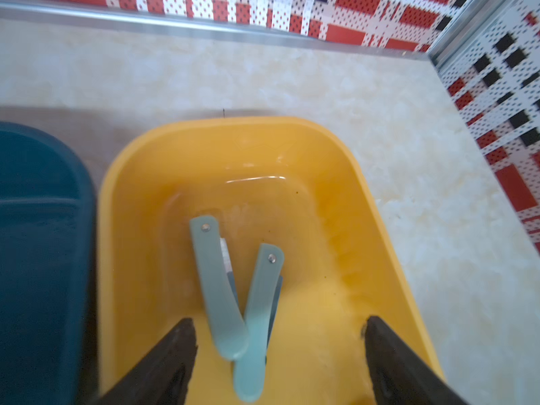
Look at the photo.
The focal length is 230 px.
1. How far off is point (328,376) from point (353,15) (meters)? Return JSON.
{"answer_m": 0.442}
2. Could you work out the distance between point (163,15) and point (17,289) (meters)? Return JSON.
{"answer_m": 0.317}
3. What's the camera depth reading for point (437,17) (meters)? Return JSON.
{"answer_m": 0.366}
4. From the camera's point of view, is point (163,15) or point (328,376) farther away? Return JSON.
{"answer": "point (163,15)"}
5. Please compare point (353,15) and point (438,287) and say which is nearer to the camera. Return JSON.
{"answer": "point (438,287)"}
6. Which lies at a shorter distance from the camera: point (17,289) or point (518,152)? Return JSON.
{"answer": "point (17,289)"}
